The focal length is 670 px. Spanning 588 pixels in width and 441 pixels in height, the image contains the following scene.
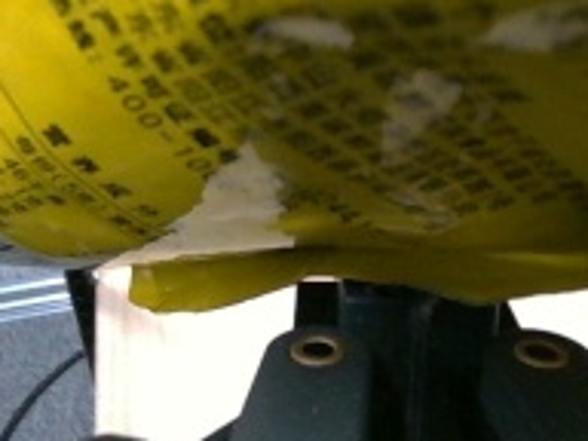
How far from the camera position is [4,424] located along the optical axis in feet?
3.325

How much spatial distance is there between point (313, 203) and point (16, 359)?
1143 millimetres

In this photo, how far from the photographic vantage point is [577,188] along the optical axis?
0.215ft

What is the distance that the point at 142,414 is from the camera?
0.736 feet

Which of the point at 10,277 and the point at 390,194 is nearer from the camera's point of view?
the point at 390,194

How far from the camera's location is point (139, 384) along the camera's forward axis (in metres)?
0.234

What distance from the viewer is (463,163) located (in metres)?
0.065

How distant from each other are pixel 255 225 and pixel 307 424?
0.028 m

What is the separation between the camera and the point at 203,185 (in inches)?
2.94

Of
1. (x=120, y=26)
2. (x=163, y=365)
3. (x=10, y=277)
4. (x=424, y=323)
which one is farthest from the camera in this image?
(x=10, y=277)

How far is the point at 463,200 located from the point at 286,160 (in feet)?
0.063

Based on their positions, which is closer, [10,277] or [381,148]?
[381,148]

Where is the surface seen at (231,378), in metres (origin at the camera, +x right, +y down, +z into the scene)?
(-0.021, 0.054, 0.233)

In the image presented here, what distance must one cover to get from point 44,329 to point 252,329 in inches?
39.44

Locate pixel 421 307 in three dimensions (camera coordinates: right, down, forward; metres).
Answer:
(0.016, 0.011, 0.081)

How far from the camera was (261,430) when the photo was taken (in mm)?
61

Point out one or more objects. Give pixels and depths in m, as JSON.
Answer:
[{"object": "printed pouch", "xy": [442, 22], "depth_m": 0.050}]

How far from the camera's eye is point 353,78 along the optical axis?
5.8 centimetres
